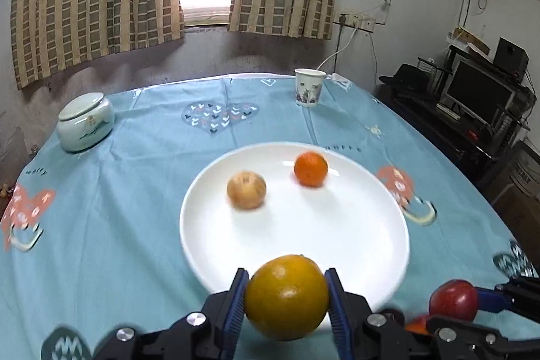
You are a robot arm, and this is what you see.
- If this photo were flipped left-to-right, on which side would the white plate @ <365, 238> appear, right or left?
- Left
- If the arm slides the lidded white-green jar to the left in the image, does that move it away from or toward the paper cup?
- Away from
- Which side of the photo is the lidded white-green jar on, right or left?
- Left
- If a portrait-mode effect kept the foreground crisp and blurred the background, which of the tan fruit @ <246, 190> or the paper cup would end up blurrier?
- The paper cup
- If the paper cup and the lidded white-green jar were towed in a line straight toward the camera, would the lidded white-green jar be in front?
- Yes
